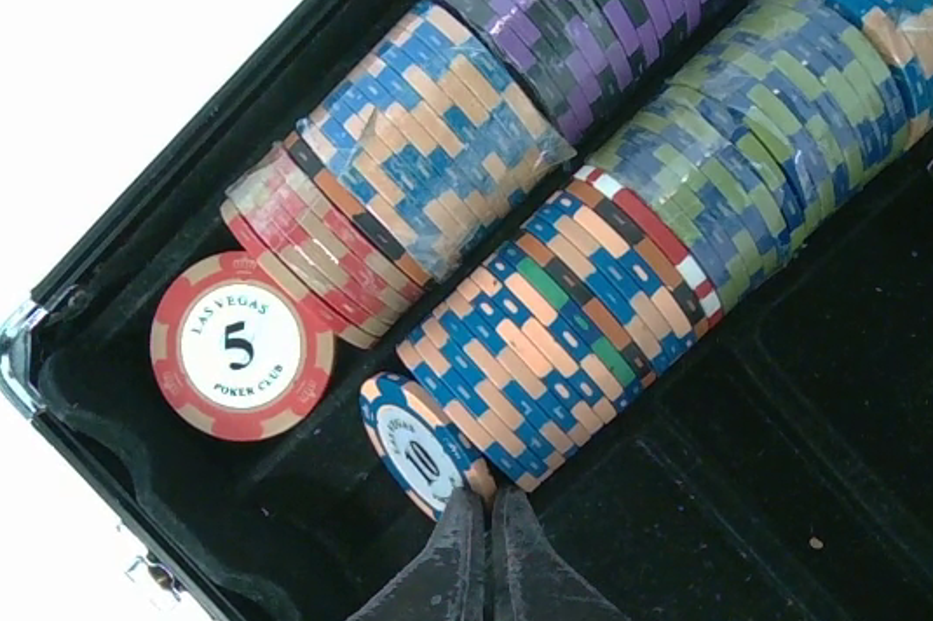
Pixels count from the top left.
<question>the depth at the poker chip at <243, 351>? Roughly is fine. Say it as you would aloud.</question>
<answer>six inches</answer>
<question>For the poker chip at <243, 351>, what's the left/right correction for the gripper? Roughly is fine. Say it as you would aloud.</question>
<answer>left: two inches</answer>
